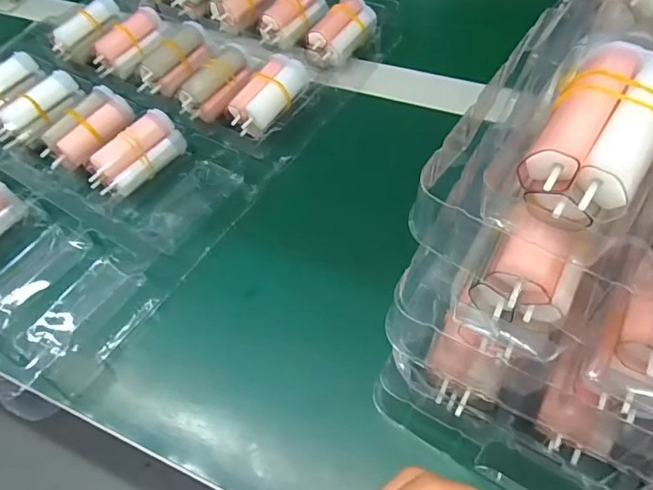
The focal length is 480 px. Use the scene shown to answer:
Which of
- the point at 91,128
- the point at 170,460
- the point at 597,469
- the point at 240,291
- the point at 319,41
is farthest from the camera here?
the point at 319,41

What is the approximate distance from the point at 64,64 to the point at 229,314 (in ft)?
0.975

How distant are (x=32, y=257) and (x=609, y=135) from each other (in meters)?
0.334

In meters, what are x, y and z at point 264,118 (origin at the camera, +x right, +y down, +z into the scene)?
(-0.045, -0.092, 0.349)

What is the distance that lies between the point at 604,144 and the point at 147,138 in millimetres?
283

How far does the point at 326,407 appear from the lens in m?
0.264

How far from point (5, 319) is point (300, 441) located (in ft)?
0.632

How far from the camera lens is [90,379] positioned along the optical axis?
0.268 m

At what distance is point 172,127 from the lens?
13.62 inches

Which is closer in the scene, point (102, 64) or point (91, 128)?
point (91, 128)

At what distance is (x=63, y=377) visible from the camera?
26.6cm

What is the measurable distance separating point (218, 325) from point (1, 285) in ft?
0.485

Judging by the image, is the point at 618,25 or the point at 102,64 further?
the point at 102,64

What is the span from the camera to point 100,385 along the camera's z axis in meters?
0.268

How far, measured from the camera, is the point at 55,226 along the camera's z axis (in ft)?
1.082

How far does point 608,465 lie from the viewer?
0.683 ft

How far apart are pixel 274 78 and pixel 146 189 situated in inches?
4.81

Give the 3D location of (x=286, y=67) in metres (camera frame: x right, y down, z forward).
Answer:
(-0.030, -0.132, 0.359)

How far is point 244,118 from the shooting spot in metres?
0.347

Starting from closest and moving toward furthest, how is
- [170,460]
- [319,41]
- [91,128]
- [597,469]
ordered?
1. [597,469]
2. [170,460]
3. [91,128]
4. [319,41]

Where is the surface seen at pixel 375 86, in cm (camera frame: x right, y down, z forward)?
(4.0, -12.9, 39.3)

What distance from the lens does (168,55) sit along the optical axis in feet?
1.279

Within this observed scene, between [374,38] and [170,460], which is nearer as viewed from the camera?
[170,460]
